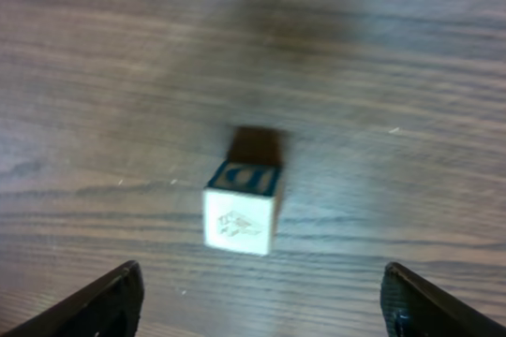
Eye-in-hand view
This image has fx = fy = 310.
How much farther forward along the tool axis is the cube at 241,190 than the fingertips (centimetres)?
Around 4 centimetres forward.
